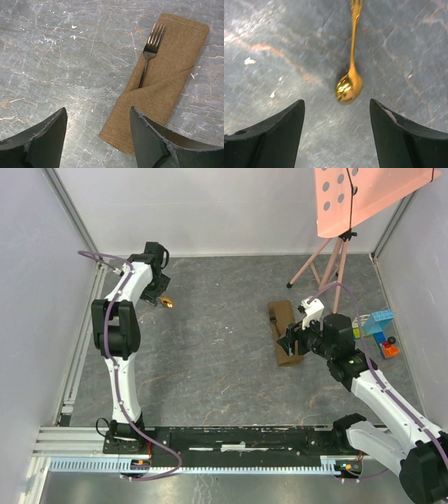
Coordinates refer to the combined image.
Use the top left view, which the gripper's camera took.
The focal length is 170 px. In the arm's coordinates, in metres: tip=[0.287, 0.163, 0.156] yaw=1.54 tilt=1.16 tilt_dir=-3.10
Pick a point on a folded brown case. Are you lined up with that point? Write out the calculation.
Folded brown case: pixel (164, 92)
Going straight down, the gripper lands at: (110, 123)
Offset right in the picture ≈ 0.087 m
Offset up in the picture ≈ 0.048 m
Picture right, in the arm's axes = (cos(yaw), sin(yaw)) = (cos(1.54), sin(1.54)) = (0.031, 1.000)
Picture up, in the arm's axes = (-sin(yaw), cos(yaw)) = (-1.000, 0.031)
Move = offset right * picture right + offset up * picture up = 0.087 * (0.031, 1.000) + 0.048 * (-1.000, 0.031) = (-0.045, 0.088) m
Goal = tip + move = (0.287, 0.163) + (-0.045, 0.088) = (0.242, 0.251) m
Distance to move = sqrt((-0.045)^2 + 0.088^2) = 0.099 m
Lined up (within 0.02 m)? 0.099 >= 0.02, so no
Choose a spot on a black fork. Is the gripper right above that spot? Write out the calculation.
Black fork: pixel (150, 50)
Going straight down, the gripper lands at: (110, 123)
Offset right in the picture ≈ 0.071 m
Offset up in the picture ≈ 0.124 m
Picture right, in the arm's axes = (cos(yaw), sin(yaw)) = (cos(1.54), sin(1.54)) = (0.031, 1.000)
Picture up, in the arm's axes = (-sin(yaw), cos(yaw)) = (-1.000, 0.031)
Move = offset right * picture right + offset up * picture up = 0.071 * (0.031, 1.000) + 0.124 * (-1.000, 0.031) = (-0.122, 0.075) m
Goal = tip + move = (0.287, 0.163) + (-0.122, 0.075) = (0.165, 0.238) m
Distance to move = sqrt((-0.122)^2 + 0.075^2) = 0.143 m
Lined up (within 0.02 m)? 0.143 >= 0.02, so no
